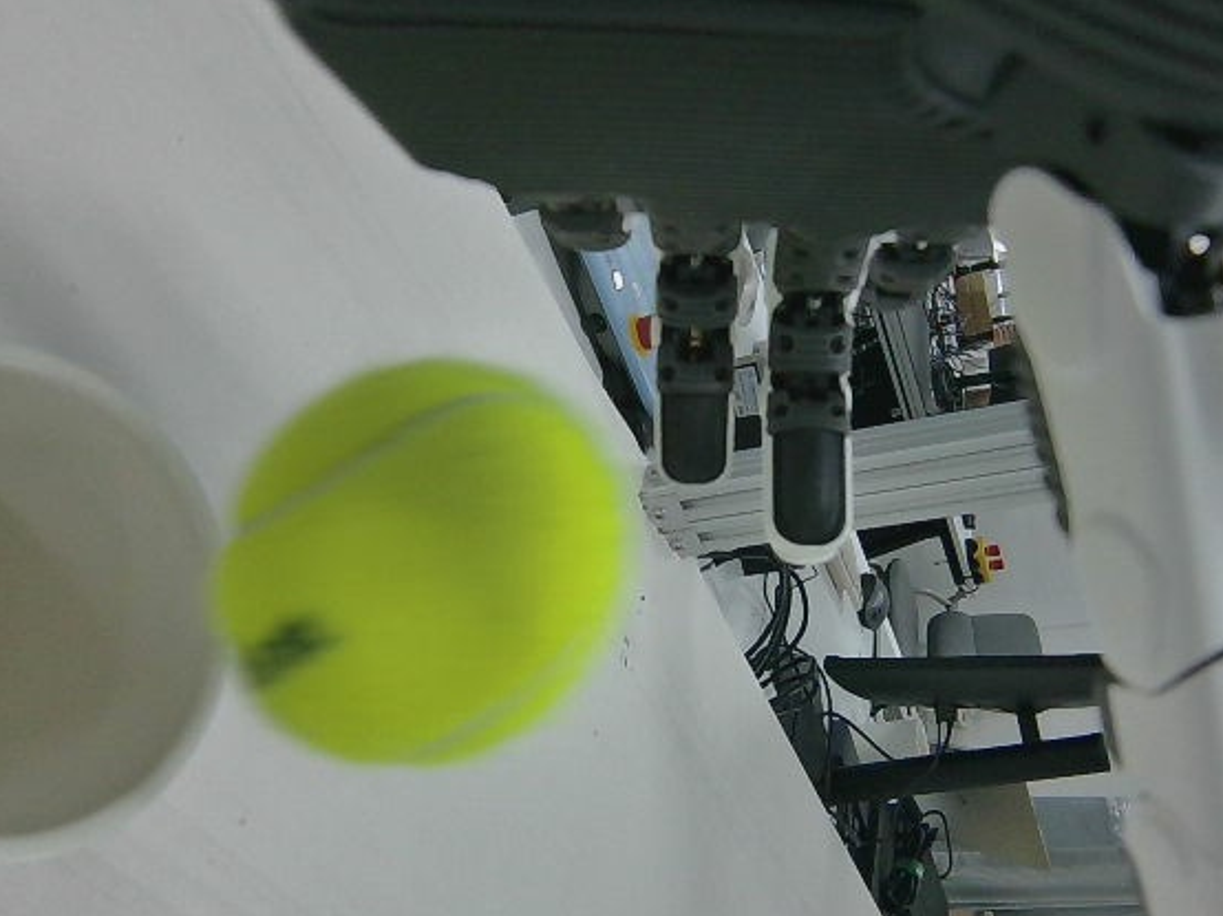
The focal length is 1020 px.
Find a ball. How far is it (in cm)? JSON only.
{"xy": [420, 561], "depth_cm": 17.1}
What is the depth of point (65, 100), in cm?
32.3
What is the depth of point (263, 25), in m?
0.414
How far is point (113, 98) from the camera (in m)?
0.341
